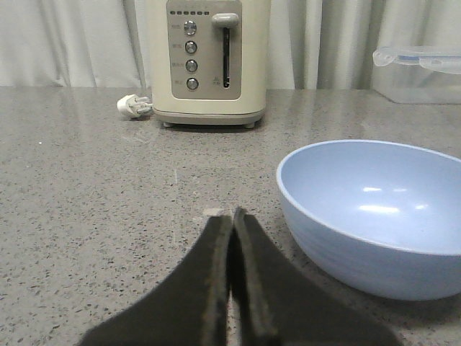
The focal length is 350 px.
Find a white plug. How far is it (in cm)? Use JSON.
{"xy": [133, 106], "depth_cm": 48.9}
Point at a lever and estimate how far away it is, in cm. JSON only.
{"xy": [226, 20], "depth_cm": 37.2}
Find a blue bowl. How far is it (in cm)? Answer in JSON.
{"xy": [374, 212], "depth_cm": 27.2}
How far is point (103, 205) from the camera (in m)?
0.29
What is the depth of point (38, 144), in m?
0.42
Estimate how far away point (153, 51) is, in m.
0.42
